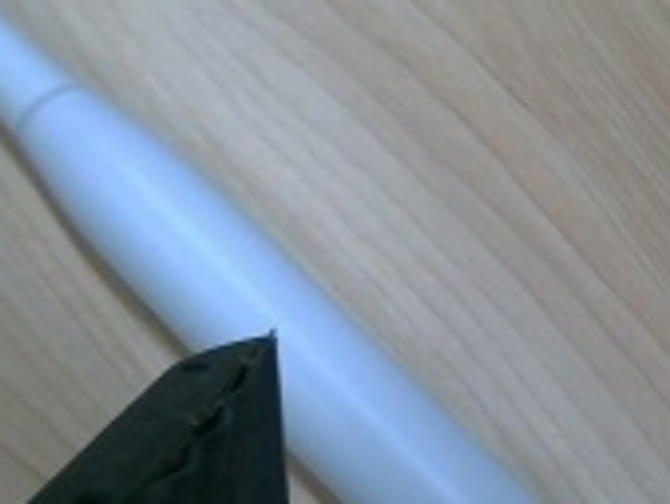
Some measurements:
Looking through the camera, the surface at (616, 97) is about 19.6 centimetres away.
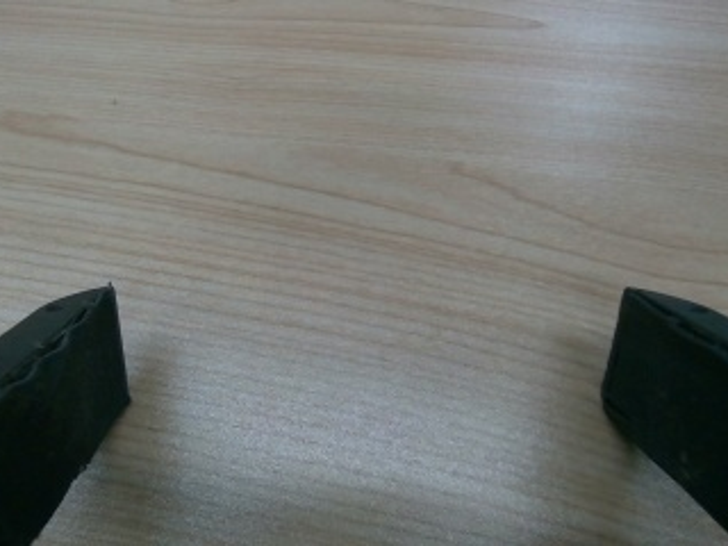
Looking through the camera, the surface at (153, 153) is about 11.9 centimetres away.
